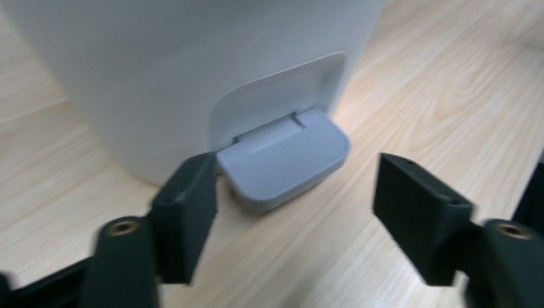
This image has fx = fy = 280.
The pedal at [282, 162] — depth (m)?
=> approx. 0.14 m
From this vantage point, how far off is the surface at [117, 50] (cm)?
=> approx. 8 cm
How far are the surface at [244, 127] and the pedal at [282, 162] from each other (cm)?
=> approx. 3 cm
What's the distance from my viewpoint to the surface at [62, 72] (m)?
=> approx. 0.10 m
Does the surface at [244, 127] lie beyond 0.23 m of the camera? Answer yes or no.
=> no
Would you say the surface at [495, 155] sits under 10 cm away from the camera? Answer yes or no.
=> no
